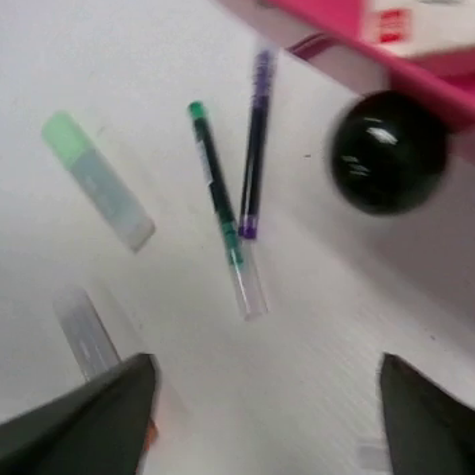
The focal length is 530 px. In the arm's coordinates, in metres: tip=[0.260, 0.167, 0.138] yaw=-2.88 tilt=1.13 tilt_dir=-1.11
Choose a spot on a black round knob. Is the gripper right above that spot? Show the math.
Black round knob: at (389, 145)
Where the gripper would land: (373, 389)
Error right in the picture ≈ 0.041 m
Error up in the picture ≈ 0.048 m
Picture right, in the arm's axes = (cos(yaw), sin(yaw)) = (cos(-2.88), sin(-2.88)) = (-0.966, -0.259)
Picture up, in the arm's axes = (-sin(yaw), cos(yaw)) = (0.259, -0.966)
Move = error right × picture right + error up × picture up = 0.041 × (-0.966, -0.259) + 0.048 × (0.259, -0.966) = (-0.027, -0.057) m
Target = tip + move = (0.260, 0.167) + (-0.027, -0.057) = (0.233, 0.110) m
Length of the move = √((-0.027)² + (-0.057)²) = 0.063 m
Lined up (within 0.02 m)? 0.063 ≥ 0.02, so no
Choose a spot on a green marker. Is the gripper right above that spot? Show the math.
Green marker: at (117, 205)
Where the gripper would land: (373, 389)
Error right in the picture ≈ -0.165 m
Error up in the picture ≈ 0.120 m
Picture right, in the arm's axes = (cos(yaw), sin(yaw)) = (cos(-2.88), sin(-2.88)) = (-0.966, -0.259)
Picture up, in the arm's axes = (-sin(yaw), cos(yaw)) = (0.259, -0.966)
Move = error right × picture right + error up × picture up = -0.165 × (-0.966, -0.259) + 0.120 × (0.259, -0.966) = (0.190, -0.073) m
Target = tip + move = (0.260, 0.167) + (0.190, -0.073) = (0.450, 0.094) m
Length of the move = √(0.190² + (-0.073)²) = 0.204 m
Lined up (within 0.02 m)? 0.204 ≥ 0.02, so no
